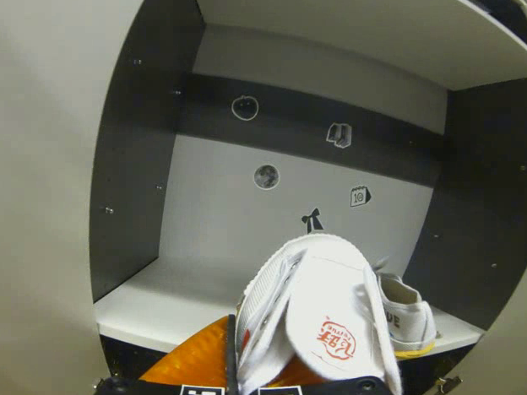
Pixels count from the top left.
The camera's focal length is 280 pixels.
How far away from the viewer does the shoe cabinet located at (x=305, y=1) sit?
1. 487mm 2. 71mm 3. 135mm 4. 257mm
4
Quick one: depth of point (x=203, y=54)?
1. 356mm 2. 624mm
1
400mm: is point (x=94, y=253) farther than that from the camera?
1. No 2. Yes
1
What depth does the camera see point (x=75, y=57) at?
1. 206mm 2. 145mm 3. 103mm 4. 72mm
3
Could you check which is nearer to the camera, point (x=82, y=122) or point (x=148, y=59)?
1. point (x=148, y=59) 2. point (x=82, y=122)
2
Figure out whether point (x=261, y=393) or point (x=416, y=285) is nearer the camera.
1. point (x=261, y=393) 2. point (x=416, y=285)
1
